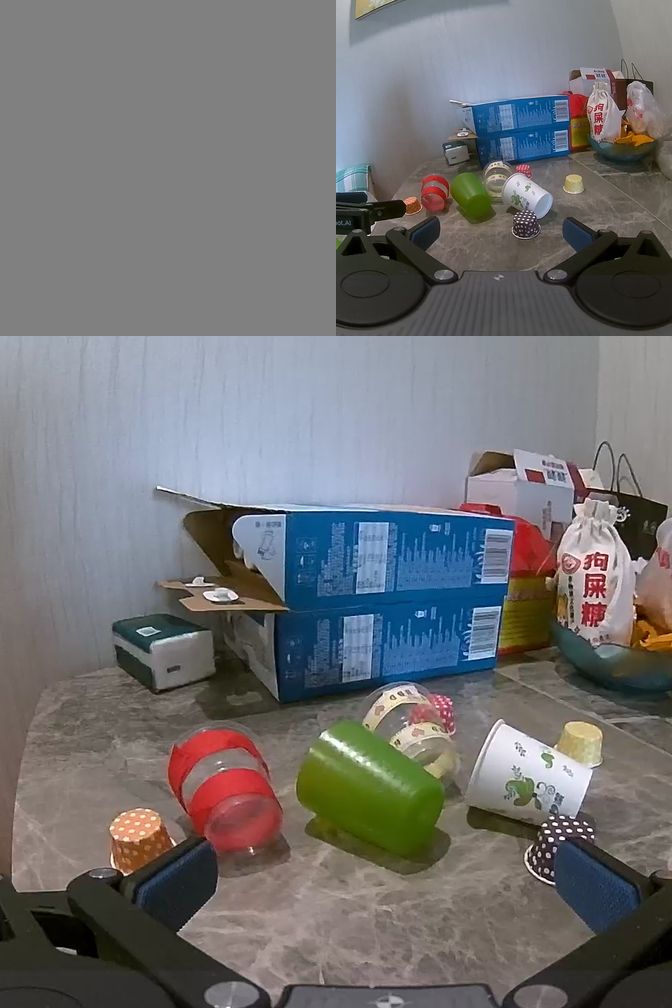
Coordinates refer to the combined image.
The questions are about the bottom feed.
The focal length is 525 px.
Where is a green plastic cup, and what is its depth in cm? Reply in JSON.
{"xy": [369, 787], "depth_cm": 32.4}
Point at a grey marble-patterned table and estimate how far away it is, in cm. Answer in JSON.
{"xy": [386, 898], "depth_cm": 30.6}
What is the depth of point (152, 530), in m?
0.622
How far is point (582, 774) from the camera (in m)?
0.346
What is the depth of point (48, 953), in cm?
6.1
